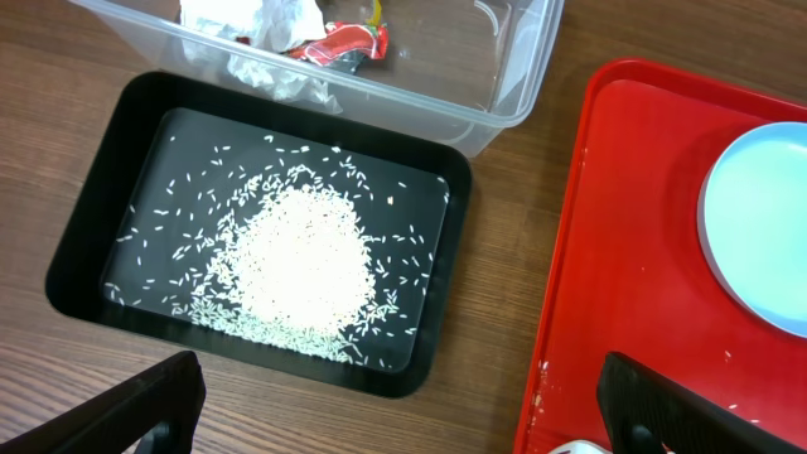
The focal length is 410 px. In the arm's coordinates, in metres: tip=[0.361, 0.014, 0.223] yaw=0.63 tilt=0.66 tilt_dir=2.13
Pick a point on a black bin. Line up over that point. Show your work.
Black bin: at (77, 252)
Spot straight below the gripper: (384, 329)
Offset right in the picture ≈ -0.228 m
Offset up in the picture ≈ 0.052 m
Picture right, in the arm's axes = (cos(yaw), sin(yaw)) = (cos(0.63), sin(0.63)) = (0.808, 0.589)
Picture up, in the arm's axes = (-sin(yaw), cos(yaw)) = (-0.589, 0.808)
Move = offset right × picture right + offset up × picture up = -0.228 × (0.808, 0.589) + 0.052 × (-0.589, 0.808) = (-0.215, -0.092) m
Target = tip + move = (0.361, 0.014) + (-0.215, -0.092) = (0.146, -0.078) m
Distance to move = √((-0.215)² + (-0.092)²) = 0.234 m
Lined up to begin with (within 0.02 m)? 0.234 ≥ 0.02, so no
